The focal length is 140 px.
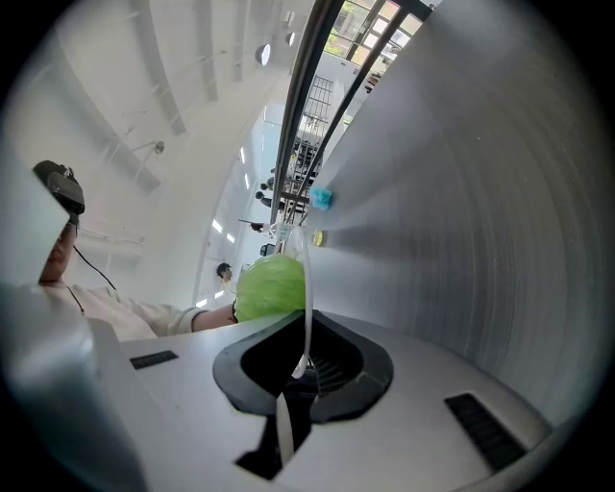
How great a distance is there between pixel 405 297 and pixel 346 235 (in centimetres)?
23.3

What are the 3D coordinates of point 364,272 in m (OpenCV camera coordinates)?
(0.119, 0.059, 0.283)

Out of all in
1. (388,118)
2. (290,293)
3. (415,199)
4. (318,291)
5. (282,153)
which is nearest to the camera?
(290,293)

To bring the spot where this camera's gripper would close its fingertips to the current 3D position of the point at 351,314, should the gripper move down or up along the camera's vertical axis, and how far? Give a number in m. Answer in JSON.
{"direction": "down", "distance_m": 0.102}

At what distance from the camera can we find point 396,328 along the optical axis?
0.176 meters

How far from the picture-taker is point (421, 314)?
0.146 metres

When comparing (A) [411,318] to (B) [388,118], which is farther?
(B) [388,118]

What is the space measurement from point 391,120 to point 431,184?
21.6 centimetres

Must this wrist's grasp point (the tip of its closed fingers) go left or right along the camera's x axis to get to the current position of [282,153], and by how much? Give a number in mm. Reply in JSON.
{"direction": "left", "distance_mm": 149}

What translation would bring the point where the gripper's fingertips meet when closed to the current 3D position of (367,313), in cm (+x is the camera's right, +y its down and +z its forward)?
(12.0, 7.8, 13.7)

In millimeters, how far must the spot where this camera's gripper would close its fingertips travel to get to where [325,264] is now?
388

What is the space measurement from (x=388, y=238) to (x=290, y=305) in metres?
0.211

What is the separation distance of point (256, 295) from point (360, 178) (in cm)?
37.8

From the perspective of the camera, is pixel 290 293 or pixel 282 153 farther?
pixel 282 153

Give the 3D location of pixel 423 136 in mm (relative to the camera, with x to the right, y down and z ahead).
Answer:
(193, -177, 169)

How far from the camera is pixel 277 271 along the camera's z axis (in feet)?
0.373

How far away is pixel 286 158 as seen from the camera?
864mm

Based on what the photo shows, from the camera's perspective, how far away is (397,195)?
22.7 cm

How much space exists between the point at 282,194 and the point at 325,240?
1001 millimetres

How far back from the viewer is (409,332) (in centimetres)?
15.3

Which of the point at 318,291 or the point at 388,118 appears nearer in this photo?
the point at 388,118

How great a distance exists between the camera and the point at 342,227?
0.417 meters

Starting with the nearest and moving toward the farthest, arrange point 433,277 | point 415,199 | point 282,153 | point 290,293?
1. point 290,293
2. point 433,277
3. point 415,199
4. point 282,153

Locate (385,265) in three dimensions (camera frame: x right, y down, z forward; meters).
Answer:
(0.136, 0.038, 0.231)

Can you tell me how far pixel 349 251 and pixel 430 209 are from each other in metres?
0.218

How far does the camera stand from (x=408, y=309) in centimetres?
16.6

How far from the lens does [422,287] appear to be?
0.156 m
